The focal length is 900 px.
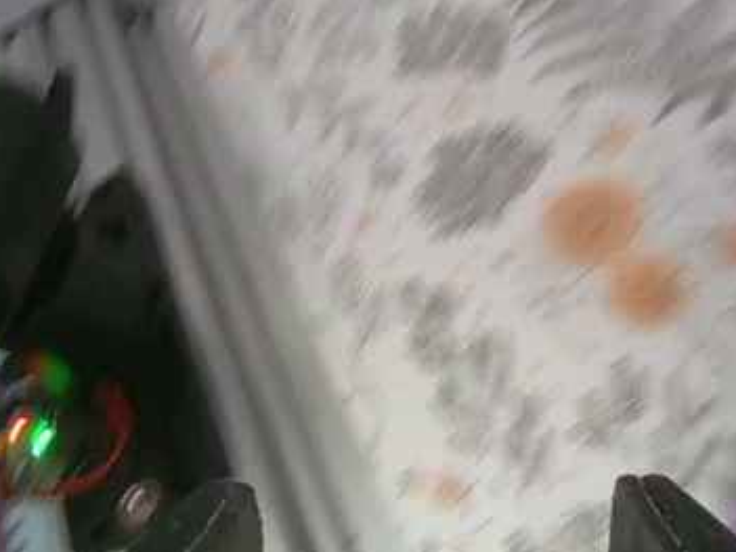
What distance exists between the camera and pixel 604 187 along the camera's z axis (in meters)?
0.360

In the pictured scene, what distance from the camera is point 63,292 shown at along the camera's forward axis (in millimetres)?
359

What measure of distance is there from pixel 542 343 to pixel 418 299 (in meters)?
0.058

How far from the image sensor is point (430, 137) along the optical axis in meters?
0.415

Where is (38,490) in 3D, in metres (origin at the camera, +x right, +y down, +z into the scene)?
(-0.131, 0.084, 0.376)

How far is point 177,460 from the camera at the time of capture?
1.207 feet

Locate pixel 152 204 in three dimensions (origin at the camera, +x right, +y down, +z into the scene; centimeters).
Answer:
(-11.1, -3.8, 47.1)

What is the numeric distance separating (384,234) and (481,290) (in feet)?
0.190

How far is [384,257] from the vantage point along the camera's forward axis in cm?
39.0

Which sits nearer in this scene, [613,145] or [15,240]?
[15,240]

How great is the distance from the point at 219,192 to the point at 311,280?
8.7 centimetres

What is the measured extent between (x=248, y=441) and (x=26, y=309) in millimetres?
99

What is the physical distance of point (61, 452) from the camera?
1.247 ft

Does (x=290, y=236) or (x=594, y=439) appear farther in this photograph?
(x=290, y=236)

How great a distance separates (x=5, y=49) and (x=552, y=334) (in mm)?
456

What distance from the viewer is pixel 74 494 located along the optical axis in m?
0.375

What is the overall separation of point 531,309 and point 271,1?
280mm

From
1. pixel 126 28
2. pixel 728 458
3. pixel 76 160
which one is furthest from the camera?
pixel 126 28

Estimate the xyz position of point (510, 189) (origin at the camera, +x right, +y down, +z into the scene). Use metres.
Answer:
(0.061, -0.037, 0.379)

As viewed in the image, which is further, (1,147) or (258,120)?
(258,120)

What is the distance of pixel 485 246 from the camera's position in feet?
1.214

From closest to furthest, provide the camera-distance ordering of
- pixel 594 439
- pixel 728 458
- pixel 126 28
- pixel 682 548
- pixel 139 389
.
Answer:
pixel 682 548 → pixel 728 458 → pixel 594 439 → pixel 139 389 → pixel 126 28

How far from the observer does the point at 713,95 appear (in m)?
0.360
